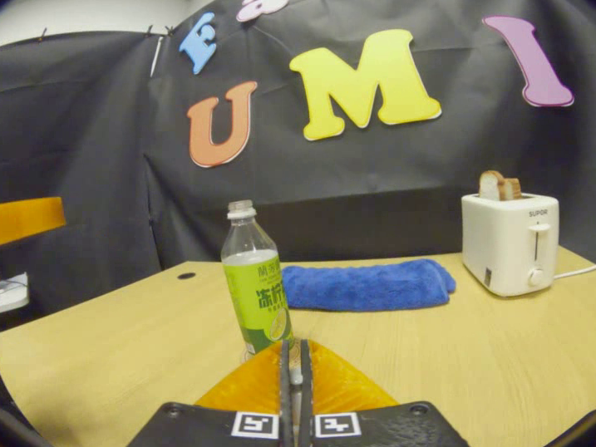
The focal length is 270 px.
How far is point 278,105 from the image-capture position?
27.69 inches

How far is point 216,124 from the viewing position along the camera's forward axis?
0.822 meters

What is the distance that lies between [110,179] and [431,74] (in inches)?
45.69

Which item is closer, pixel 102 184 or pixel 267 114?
pixel 267 114

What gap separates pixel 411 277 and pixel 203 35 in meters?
1.305

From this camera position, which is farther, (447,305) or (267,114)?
(267,114)

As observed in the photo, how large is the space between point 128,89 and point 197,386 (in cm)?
132.6

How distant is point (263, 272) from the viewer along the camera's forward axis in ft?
0.822

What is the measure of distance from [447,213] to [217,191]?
2.177 feet

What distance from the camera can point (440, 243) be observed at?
0.550 metres

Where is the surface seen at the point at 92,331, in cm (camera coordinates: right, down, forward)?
(-39.0, 23.4, 35.2)

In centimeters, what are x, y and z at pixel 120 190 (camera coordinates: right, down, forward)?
(-72.2, -15.1, 90.2)

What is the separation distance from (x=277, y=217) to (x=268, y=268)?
477mm

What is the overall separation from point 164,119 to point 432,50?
3.362 ft

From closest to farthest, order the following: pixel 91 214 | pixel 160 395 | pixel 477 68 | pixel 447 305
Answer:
pixel 160 395, pixel 447 305, pixel 477 68, pixel 91 214

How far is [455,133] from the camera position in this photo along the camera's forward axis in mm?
475

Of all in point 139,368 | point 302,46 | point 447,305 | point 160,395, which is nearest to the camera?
point 160,395

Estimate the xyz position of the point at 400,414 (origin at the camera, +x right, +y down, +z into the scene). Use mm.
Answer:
(34, 71, 61)

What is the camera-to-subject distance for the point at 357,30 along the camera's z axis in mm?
544

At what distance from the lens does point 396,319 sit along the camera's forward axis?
0.343 metres

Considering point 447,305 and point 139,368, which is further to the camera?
point 447,305

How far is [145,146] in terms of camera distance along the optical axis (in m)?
0.983

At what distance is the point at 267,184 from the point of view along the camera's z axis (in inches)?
28.74
